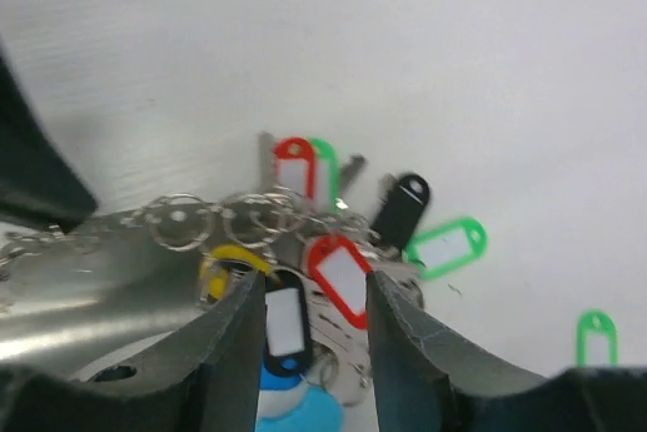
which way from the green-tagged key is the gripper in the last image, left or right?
left
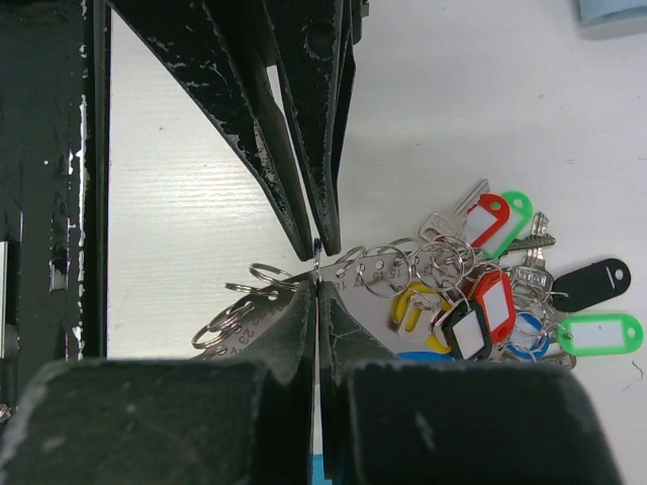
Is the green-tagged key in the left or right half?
right
